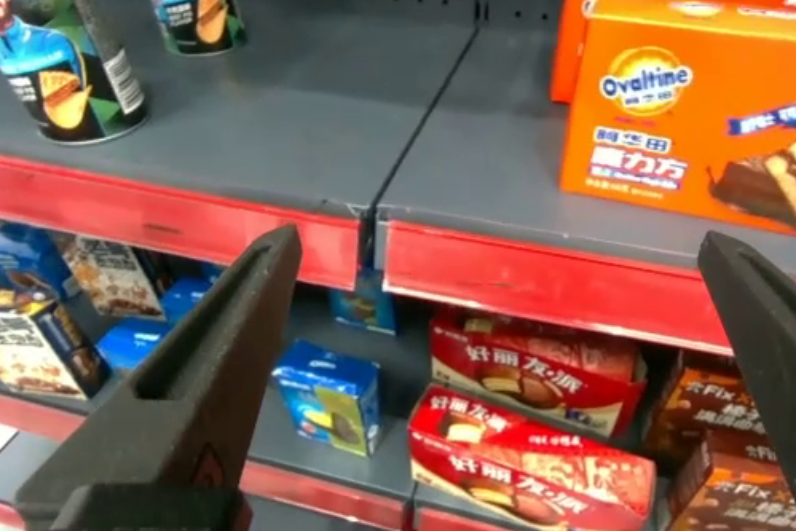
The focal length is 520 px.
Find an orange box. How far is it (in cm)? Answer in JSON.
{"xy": [747, 104], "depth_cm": 24.7}
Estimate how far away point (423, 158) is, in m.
0.337
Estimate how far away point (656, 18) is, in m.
0.238
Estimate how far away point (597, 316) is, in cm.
28.0
